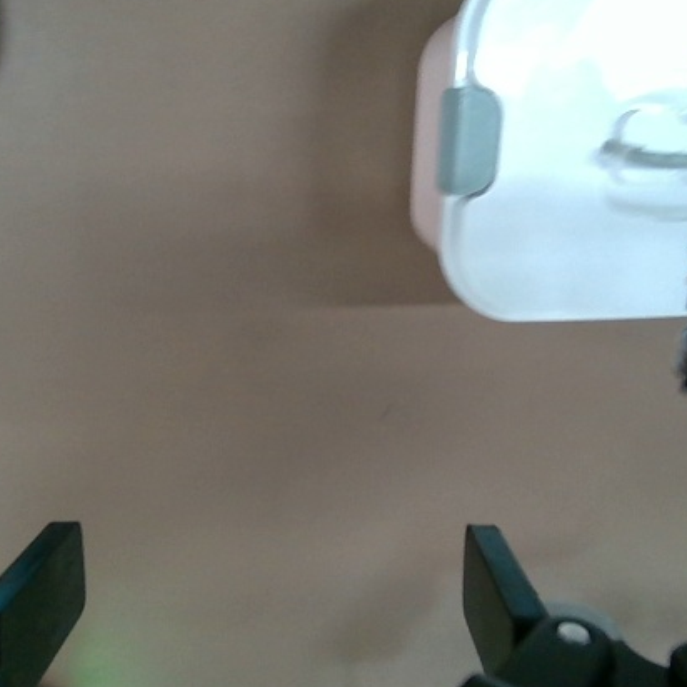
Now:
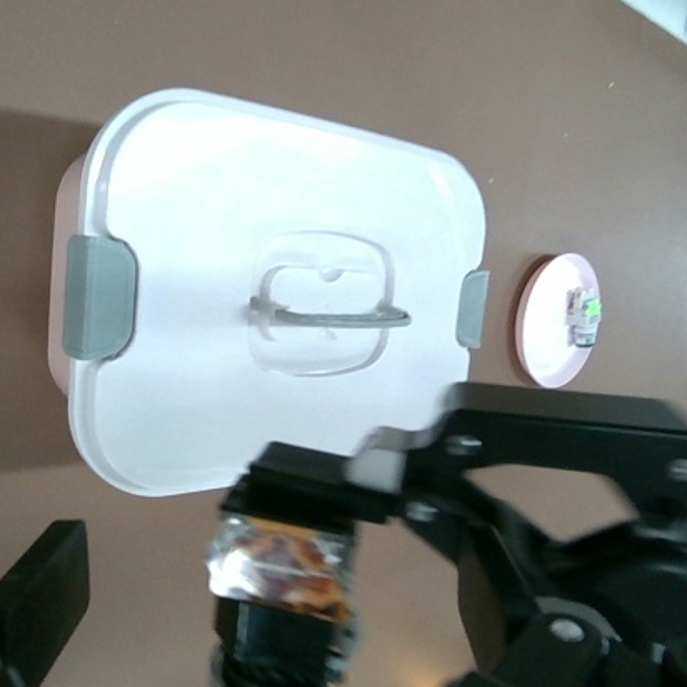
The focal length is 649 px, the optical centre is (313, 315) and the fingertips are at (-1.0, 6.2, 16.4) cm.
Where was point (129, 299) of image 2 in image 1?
[494, 142]
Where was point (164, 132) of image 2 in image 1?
out of view
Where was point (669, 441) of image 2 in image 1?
out of view
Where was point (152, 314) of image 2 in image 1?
[512, 158]
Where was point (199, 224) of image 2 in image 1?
[557, 70]
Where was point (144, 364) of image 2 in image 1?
[503, 202]
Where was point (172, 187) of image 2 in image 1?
[534, 36]
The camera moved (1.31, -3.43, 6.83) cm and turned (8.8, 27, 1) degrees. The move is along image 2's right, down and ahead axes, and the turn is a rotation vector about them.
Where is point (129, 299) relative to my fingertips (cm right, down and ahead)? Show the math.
Match in image 1: (494, 142)
Lens distortion: small
Without the rotation = (494, 142) rotated by (-8.8, -27, -1) degrees = (179, 249)
Disparity in x = 179 - 129 = 50 px
Pixels from centre = 179 - 313 = -134 px
Depth = (focal length * move right - pixels from centre * move ahead) / disparity = (649 * 1.31 - (-134) * 6.83) / 50 = (850.19 - (-915.22)) / 50 = 1765.41 / 50 = 35.3 cm
Right of the camera = (x - centre x) * depth / focal length = (129 - 313) * 35.3 / 649 = -10.0 cm
Down from the camera = (y - centre y) * depth / focal length = (299 - 315) * 35.3 / 649 = -0.9 cm
Offset = (right, down, depth) - fingertips = (-10.0, -0.9, 35.3) - (-1.0, 6.2, 16.4) = (-9.0, -7.1, 18.9) cm
Between the fingers? no
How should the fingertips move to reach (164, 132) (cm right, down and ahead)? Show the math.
Match in image 1: out of view, so can't triangulate
Depth ≈ 35.2 cm
Right of the camera = (x - centre x) * depth / focal length = (164 - 313) * 35.2 / 649 = -8.1 cm
Down from the camera = (y - centre y) * depth / focal length = (132 - 315) * 35.2 / 649 = -9.9 cm
Offset = (right, down, depth) - fingertips = (-8.1, -9.9, 35.2) - (-1.0, 6.2, 16.4) = (-7.1, -16.1, 18.8) cm
Between the fingers? no
